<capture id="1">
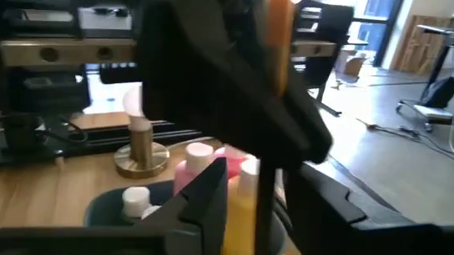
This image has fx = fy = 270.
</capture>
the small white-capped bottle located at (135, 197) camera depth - 29.4 cm.
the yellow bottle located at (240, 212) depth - 25.3 cm.
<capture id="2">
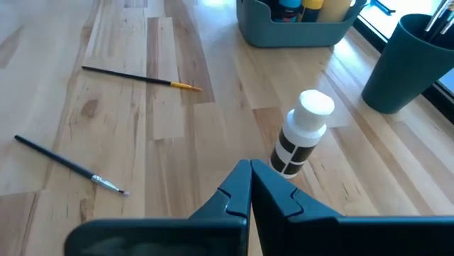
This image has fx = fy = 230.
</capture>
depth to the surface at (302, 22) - 35.3 cm.
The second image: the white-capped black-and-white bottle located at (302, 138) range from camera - 18.8 cm.
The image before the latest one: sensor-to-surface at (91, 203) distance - 30.7 cm.
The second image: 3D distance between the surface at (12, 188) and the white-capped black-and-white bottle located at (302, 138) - 26.4 cm.
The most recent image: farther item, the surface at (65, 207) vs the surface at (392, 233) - The surface at (65, 207).
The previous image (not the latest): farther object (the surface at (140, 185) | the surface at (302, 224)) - The surface at (140, 185).
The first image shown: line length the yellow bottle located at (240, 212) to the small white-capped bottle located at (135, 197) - 11.7 cm.
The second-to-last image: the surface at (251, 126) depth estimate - 9.1 cm.
